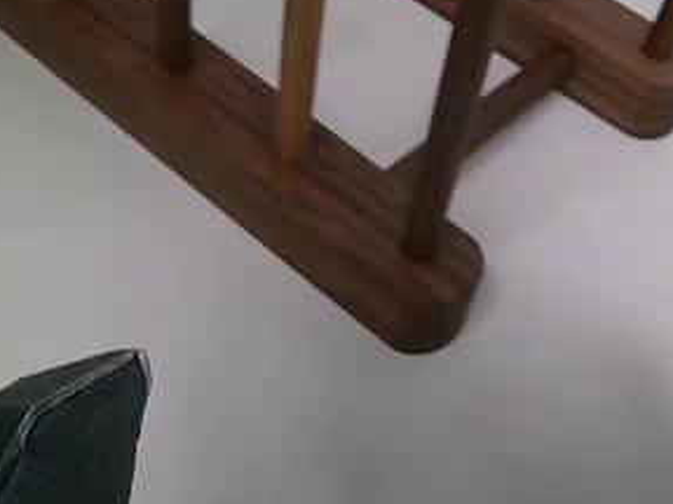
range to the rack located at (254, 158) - 19.5cm
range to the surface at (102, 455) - 8.7cm
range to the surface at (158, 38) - 21.2cm
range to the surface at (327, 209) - 18.8cm
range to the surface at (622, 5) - 25.1cm
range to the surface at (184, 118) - 20.1cm
